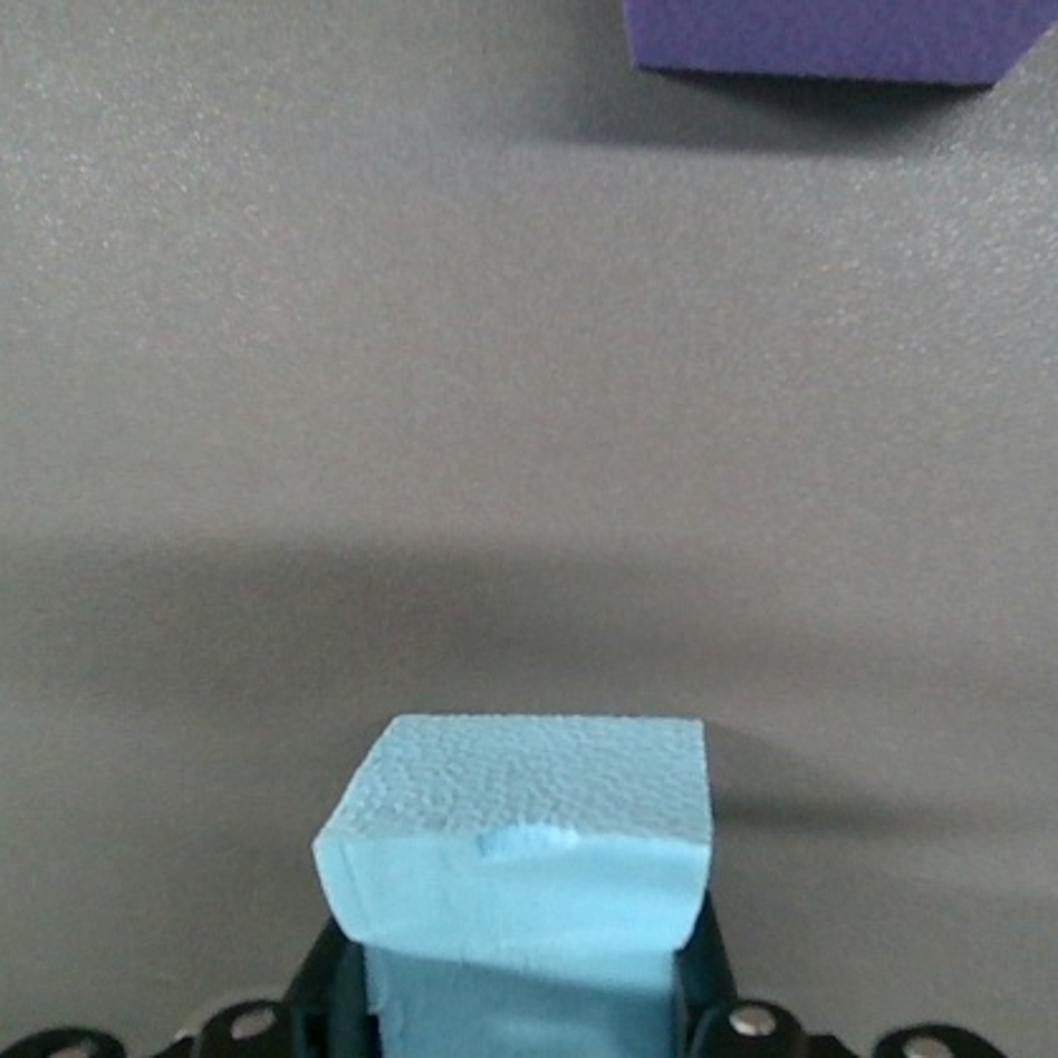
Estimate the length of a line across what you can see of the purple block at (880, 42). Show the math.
Real size ≈ 6.2 cm
Endpoints: (632, 42), (1034, 42)
Apparent size = 1034 - 632 = 402 px
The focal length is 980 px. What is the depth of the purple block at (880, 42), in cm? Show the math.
Distance from the camera = focal length · real size / apparent size = 980 · 6.2 / 402 = 15.1 cm
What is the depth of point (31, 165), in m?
0.18
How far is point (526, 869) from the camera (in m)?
0.13
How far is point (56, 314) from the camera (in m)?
0.19
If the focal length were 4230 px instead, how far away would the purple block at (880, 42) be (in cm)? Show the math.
Distance from the camera = focal length · real size / apparent size = 4230 · 6.2 / 402 = 65.2 cm
